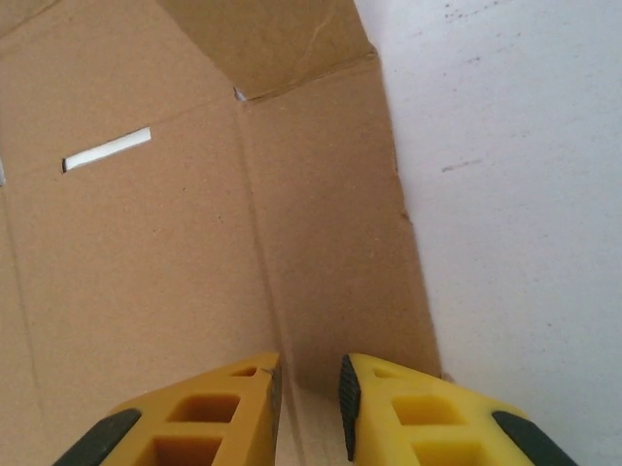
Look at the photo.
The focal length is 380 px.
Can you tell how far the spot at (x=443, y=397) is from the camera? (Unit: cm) Around 7.0 centimeters
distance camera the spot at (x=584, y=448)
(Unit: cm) Around 7.6 centimeters
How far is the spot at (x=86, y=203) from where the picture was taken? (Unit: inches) Around 4.9 inches
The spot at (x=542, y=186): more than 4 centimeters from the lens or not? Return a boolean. True
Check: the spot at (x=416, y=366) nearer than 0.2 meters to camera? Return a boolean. True
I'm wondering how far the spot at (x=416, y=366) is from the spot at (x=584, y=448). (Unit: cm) Around 3.5 centimeters
